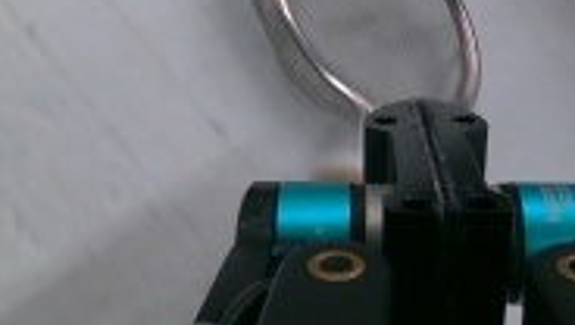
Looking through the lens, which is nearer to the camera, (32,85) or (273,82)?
(32,85)

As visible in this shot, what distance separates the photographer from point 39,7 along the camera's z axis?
13.6 centimetres

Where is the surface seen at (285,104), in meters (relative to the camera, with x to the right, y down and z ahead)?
(0.000, -0.013, 0.157)

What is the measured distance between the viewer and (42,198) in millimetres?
120

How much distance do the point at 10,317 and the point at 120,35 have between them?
60mm

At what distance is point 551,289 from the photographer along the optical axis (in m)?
0.061

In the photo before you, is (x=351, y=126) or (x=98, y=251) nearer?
(x=98, y=251)

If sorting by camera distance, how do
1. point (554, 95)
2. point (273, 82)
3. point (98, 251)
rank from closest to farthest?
point (98, 251)
point (273, 82)
point (554, 95)

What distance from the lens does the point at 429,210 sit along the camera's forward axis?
6.7cm

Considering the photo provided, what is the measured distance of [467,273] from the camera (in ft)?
0.228

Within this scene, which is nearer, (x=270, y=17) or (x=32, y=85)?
(x=32, y=85)

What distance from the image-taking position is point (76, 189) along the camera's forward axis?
0.123m

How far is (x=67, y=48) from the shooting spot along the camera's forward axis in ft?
0.443

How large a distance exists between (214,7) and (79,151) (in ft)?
0.167

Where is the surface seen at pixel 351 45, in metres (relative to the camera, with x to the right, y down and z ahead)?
(0.017, -0.031, 0.178)

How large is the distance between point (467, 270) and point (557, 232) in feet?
0.037

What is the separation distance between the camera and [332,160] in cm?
15.6

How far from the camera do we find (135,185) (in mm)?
129

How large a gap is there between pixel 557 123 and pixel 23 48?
6.30 inches

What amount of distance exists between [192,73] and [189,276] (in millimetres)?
45

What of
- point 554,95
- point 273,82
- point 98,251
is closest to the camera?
point 98,251

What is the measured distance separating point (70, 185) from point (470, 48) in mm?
122

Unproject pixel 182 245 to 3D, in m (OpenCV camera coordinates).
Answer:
(-0.019, 0.015, 0.129)
